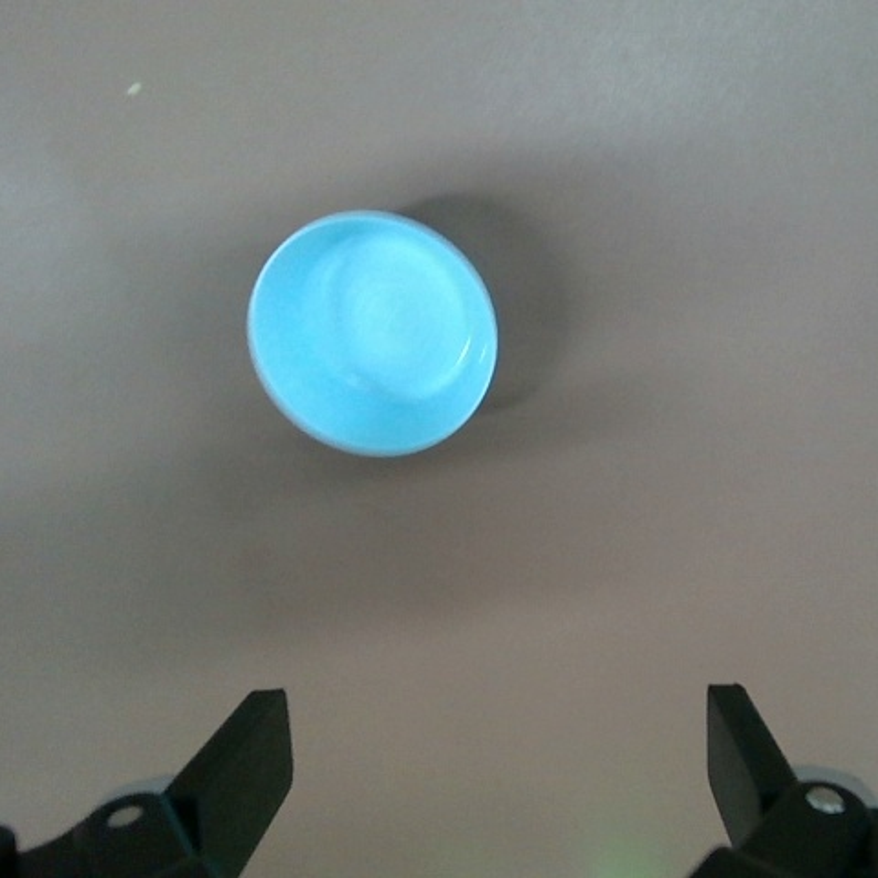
| offset from gripper axis to the blue bowl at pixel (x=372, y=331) | Left 3.2 inches, then up 3.7 inches. |
| fingers to the blue bowl forward along the approach axis | 9.1 inches. |
